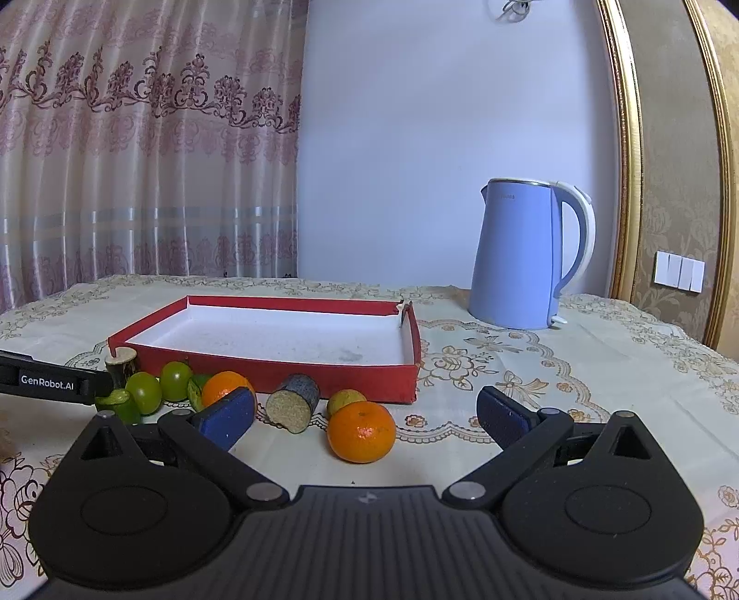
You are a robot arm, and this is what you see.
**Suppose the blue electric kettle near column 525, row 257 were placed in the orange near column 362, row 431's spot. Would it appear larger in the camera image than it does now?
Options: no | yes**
yes

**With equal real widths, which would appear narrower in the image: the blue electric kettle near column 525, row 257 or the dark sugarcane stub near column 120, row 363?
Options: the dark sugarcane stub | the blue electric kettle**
the blue electric kettle

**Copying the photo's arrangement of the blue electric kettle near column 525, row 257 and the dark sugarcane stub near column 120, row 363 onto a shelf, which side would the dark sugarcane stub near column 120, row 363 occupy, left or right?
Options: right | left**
left

